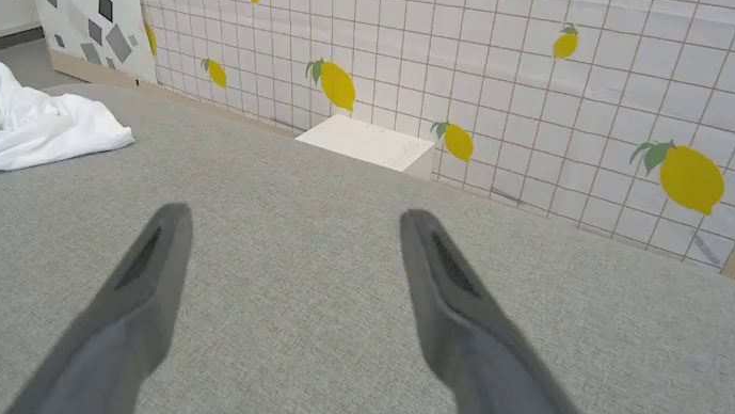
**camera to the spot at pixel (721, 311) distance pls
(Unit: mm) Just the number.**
350

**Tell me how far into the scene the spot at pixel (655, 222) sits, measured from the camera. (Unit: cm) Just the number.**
87.1

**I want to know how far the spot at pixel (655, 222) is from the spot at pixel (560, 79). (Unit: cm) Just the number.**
25.9

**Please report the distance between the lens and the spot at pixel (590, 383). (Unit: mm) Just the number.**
281

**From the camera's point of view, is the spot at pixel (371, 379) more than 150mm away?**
yes

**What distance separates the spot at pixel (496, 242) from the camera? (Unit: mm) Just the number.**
379

